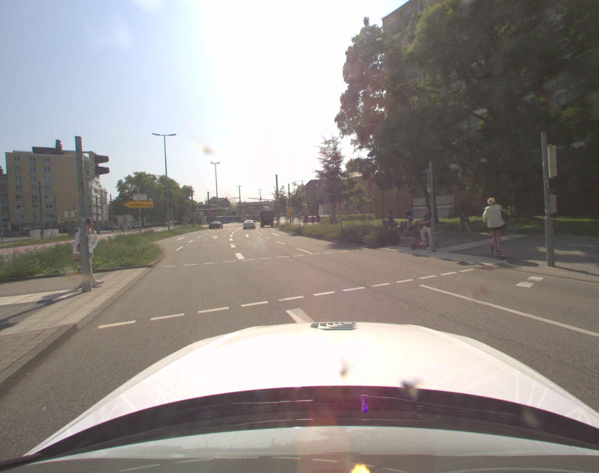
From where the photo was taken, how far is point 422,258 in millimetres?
9533

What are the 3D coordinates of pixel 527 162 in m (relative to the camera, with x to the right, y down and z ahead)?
(11.67, -3.72, 12.90)

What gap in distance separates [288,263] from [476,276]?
230 inches

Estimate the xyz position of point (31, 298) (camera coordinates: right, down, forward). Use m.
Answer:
(-5.75, 1.30, 6.90)

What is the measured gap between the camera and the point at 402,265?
8.52 metres

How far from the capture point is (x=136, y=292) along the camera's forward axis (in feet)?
22.7

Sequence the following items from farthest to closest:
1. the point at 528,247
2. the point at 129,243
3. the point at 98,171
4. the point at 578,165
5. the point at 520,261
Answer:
the point at 129,243 > the point at 578,165 > the point at 528,247 > the point at 520,261 > the point at 98,171

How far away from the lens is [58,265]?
416 inches

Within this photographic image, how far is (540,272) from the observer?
6339 mm

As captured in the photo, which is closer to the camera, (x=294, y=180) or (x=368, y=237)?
(x=368, y=237)

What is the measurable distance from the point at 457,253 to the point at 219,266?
847cm

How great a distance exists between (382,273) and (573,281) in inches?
160

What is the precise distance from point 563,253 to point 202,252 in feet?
48.1

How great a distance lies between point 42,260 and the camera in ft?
33.2

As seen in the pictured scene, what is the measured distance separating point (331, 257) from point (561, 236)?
9.80 m

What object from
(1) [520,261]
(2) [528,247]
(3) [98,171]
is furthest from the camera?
(2) [528,247]

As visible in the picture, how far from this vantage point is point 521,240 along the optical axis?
10956 millimetres

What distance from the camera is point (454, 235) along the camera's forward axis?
1461cm

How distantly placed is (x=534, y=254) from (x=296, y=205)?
2301 cm

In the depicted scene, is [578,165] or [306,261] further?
[578,165]

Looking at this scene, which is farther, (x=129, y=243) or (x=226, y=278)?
(x=129, y=243)

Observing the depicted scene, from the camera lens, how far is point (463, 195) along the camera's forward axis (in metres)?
29.4

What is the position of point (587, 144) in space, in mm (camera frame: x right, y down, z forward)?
(16077, -5012, 13624)
